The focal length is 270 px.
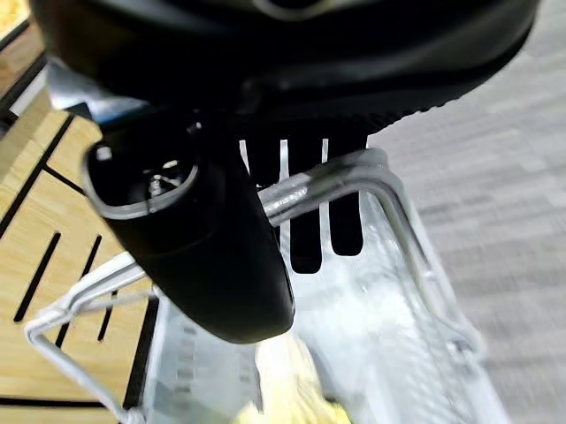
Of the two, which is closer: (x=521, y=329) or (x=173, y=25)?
(x=173, y=25)

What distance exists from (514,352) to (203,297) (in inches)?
27.11

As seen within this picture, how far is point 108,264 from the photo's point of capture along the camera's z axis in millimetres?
148

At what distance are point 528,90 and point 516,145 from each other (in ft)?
0.891

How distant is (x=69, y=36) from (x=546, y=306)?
30.65 inches

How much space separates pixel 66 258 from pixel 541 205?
3.739ft

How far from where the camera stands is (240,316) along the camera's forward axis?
74 mm

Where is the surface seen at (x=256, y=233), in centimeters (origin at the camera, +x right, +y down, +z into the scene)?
(-0.6, 0.3, 6.3)

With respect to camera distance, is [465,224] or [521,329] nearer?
[521,329]

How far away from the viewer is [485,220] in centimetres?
68.8

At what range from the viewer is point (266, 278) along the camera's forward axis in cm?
6.9

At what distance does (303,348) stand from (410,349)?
125mm

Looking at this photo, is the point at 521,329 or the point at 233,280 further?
the point at 521,329

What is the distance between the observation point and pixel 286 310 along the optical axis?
0.082 m

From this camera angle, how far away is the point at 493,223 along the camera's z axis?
677 mm

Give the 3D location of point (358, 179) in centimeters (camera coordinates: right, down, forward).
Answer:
(2.5, -1.3, 8.7)

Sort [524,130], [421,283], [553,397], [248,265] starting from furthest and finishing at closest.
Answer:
1. [524,130]
2. [553,397]
3. [421,283]
4. [248,265]

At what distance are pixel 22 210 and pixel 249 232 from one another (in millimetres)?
716

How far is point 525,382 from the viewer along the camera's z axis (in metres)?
0.479

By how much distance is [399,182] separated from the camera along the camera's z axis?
0.093 meters

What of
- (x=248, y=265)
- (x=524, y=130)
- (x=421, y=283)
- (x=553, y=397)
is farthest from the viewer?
(x=524, y=130)

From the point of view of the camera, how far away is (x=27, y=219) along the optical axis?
21.81 inches

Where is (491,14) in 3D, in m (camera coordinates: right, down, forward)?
(0.034, -0.034, 0.043)
